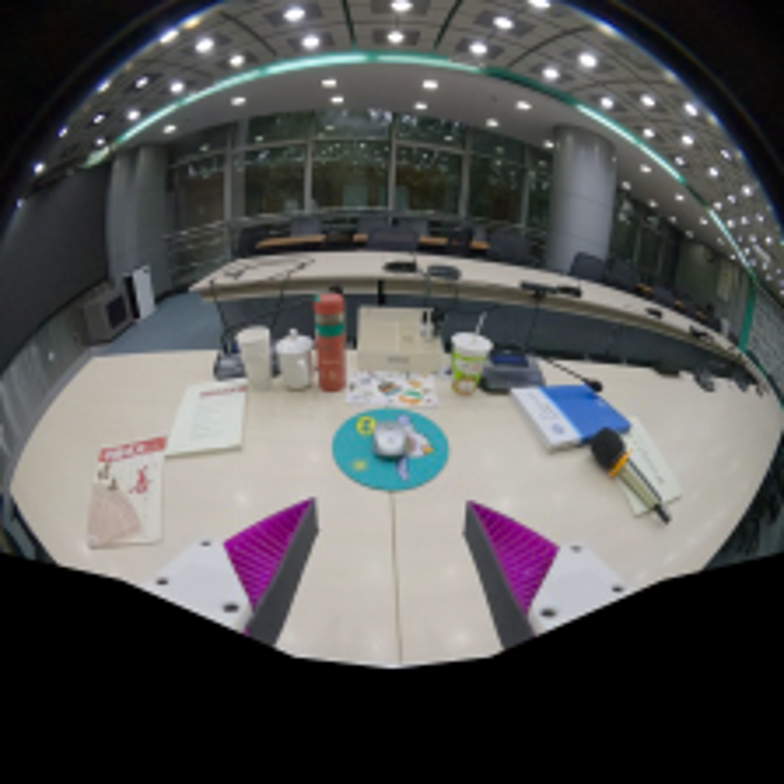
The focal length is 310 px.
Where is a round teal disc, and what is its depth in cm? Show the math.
Location: (351, 446)
Edge pixels: (334, 449), (446, 449)
Size in pixels = 446 − 334 = 112 px
Physical size ≈ 21.3 cm
Depth = focal length × physical size / size in pixels = 310 × 21.3 / 112 = 59.0 cm
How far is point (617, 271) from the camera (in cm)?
305.7
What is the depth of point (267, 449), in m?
0.547
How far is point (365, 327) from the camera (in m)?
0.828
